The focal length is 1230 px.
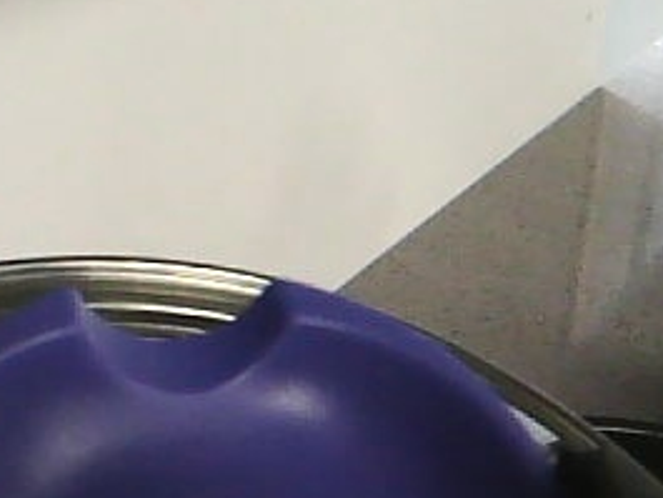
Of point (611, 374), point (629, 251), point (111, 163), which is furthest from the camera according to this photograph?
point (629, 251)

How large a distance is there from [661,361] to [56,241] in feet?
1.078

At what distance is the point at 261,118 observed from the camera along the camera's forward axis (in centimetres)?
57.0

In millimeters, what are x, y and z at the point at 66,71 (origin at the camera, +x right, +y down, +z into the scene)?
(-99, -66, 451)

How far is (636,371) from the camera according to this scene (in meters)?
0.638

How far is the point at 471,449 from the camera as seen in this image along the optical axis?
0.106 metres

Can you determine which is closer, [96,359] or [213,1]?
[96,359]

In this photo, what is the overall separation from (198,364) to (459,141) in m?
0.663

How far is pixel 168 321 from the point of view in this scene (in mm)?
179

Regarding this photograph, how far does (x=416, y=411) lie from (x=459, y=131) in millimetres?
659

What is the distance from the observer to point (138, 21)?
476mm

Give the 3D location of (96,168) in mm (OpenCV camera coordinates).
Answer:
(-93, -32, 483)

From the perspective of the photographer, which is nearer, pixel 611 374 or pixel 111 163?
pixel 111 163

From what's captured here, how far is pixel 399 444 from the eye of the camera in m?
0.106

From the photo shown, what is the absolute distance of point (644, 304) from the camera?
689 millimetres

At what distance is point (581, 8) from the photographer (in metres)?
0.854

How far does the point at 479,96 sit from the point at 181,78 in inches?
11.73

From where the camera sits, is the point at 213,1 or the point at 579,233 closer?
the point at 213,1

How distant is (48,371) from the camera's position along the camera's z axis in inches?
4.01

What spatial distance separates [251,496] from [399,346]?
0.062ft

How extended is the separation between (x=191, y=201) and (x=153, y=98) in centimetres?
6.2

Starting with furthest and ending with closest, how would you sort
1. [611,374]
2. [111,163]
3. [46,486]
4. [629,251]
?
[629,251], [611,374], [111,163], [46,486]

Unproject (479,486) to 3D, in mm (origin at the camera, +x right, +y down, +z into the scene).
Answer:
(12, 20, 104)
